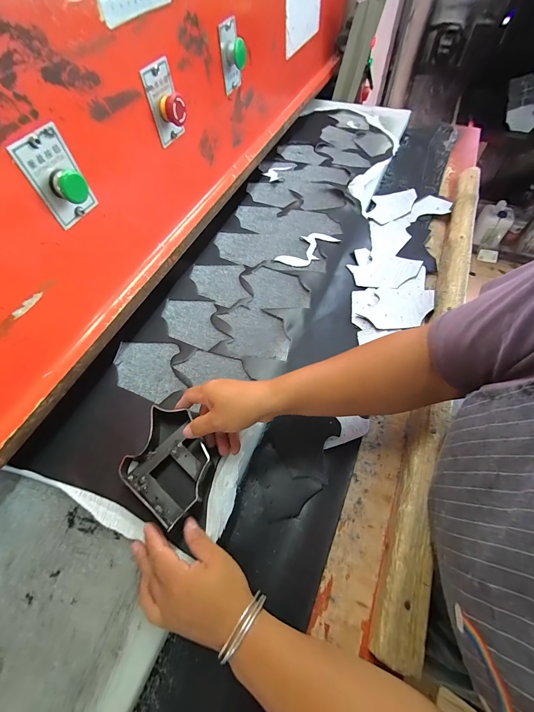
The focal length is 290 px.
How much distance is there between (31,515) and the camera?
14.64 inches

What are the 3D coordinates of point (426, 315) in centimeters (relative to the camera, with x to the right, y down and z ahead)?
(28.0, -7.2, 51.5)

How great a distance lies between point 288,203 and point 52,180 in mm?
493

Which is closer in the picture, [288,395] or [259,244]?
[288,395]

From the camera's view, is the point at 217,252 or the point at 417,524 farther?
the point at 217,252

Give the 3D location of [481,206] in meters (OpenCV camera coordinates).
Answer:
(1.343, -0.933, 1.839)

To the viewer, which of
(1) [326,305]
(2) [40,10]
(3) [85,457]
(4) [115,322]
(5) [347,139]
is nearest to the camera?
(2) [40,10]

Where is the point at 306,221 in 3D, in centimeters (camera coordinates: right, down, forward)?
(8.8, -30.2, 66.2)

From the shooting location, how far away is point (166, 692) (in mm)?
312

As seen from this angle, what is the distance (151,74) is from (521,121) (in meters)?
1.641

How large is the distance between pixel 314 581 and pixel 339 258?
0.535m

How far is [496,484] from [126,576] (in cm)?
38.2

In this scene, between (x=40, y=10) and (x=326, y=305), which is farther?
(x=326, y=305)

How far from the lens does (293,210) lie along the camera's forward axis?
2.228 ft

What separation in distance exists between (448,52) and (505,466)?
2.162m

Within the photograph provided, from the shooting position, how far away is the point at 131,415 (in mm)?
437

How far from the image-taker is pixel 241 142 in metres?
0.638

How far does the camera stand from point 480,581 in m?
0.193

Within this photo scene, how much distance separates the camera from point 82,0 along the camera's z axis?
29.6 cm

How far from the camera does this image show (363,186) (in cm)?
71.7

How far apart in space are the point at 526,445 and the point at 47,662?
0.486m

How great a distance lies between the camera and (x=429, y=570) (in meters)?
0.308

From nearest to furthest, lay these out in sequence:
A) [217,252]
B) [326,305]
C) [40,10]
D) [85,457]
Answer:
[40,10]
[85,457]
[326,305]
[217,252]
